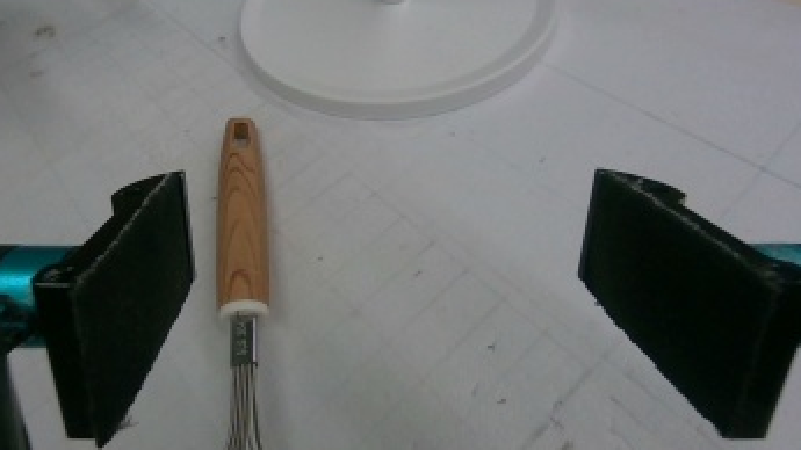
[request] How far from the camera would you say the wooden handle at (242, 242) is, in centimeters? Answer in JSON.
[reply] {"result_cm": 21.4}
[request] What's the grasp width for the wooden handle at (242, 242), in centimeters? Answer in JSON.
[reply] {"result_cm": 2.1}
